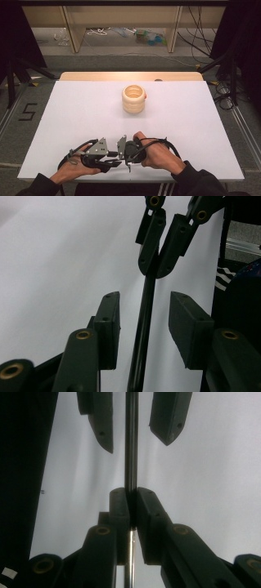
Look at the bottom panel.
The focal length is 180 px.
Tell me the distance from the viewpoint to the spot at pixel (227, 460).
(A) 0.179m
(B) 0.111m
(A)

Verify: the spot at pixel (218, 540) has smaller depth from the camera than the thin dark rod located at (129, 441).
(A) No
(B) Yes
(A)

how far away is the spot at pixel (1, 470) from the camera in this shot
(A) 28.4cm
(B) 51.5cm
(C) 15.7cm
(C)

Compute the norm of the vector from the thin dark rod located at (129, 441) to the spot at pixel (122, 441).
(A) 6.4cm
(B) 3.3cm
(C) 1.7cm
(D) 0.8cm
(A)

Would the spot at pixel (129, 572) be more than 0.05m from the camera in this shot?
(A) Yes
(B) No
(A)

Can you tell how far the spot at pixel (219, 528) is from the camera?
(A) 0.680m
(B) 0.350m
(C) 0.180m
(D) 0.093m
(C)

